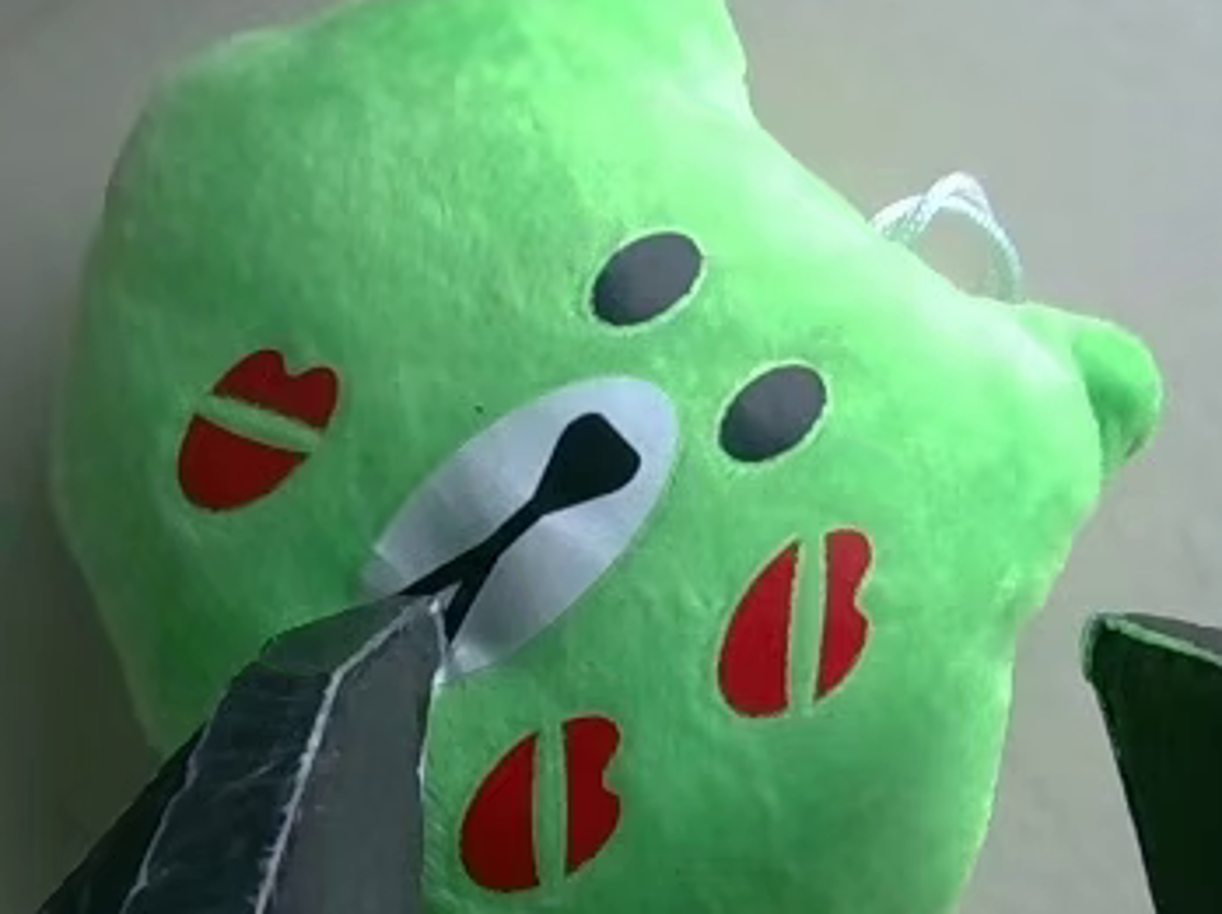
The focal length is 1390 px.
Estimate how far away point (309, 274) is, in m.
0.123
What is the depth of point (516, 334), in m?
0.120
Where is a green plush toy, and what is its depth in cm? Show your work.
Position in the image: (474, 309)
Opposite edges: (160, 91), (974, 856)
Span in the image = sqrt((974 - 160)^2 + (856 - 91)^2) = 1117 px
True span ≈ 10.4 cm
Depth = focal length * true span / span in the image = 1390 * 10.4 / 1117 = 12.9 cm
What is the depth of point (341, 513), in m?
0.120
